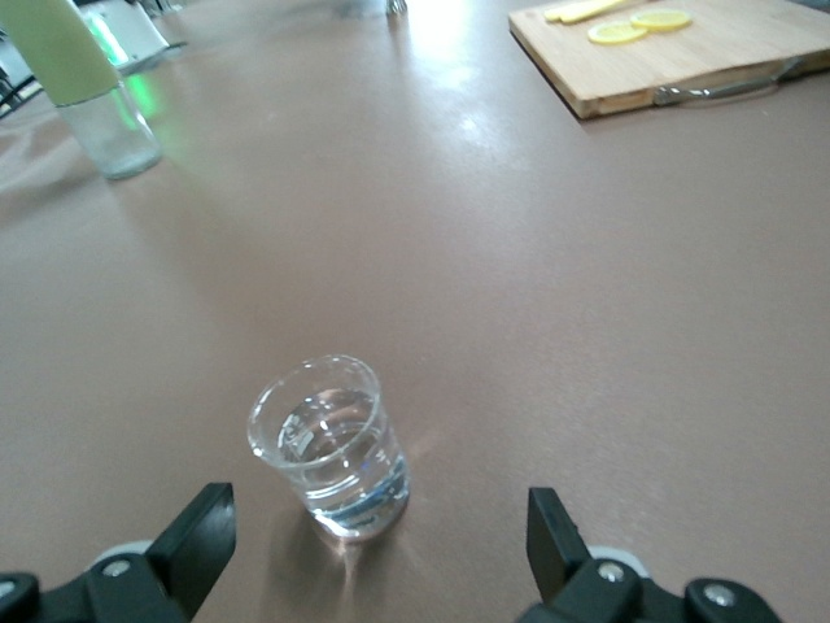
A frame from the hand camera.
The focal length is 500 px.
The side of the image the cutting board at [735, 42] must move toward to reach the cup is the left.
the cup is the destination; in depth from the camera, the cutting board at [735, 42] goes closer
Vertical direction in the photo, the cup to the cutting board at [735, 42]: up.
